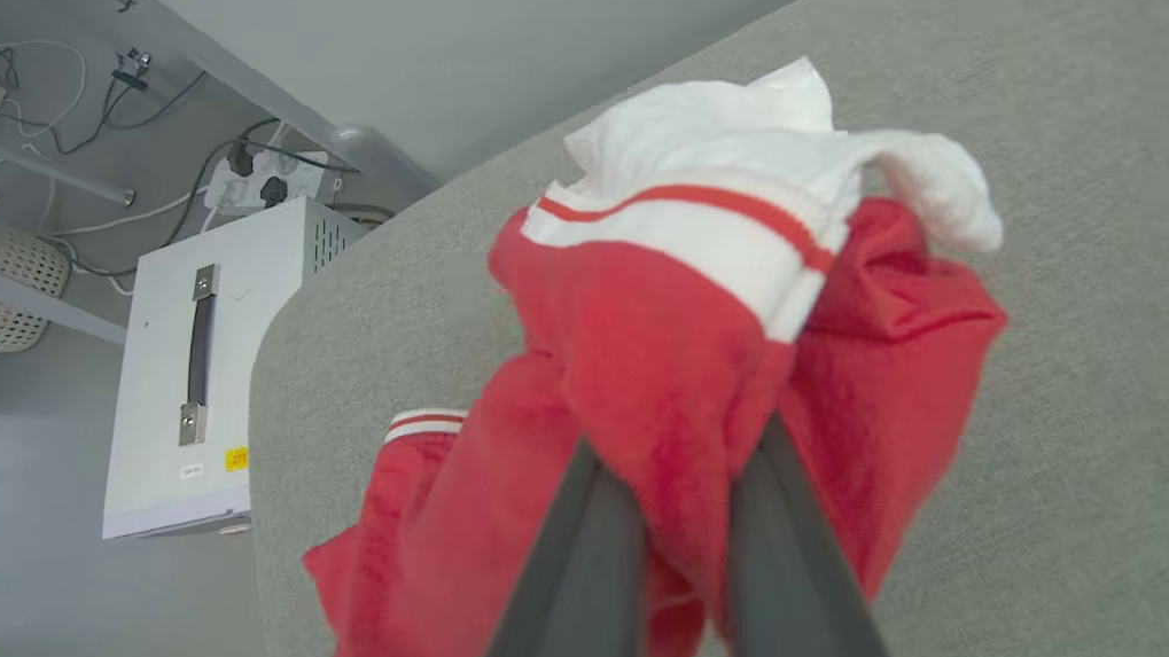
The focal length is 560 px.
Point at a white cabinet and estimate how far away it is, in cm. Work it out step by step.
Pixel: (160, 390)
Edge pixels: (139, 536), (262, 210)
Span in pixels = √((262 - 139)² + (536 - 210)²) = 348 px
Actual span ≈ 36.2 cm
Depth = focal length · actual span / span in pixels = 560 · 36.2 / 348 = 58.3 cm
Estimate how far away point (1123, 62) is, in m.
0.246
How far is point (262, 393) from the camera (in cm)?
34.2
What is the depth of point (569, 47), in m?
0.535
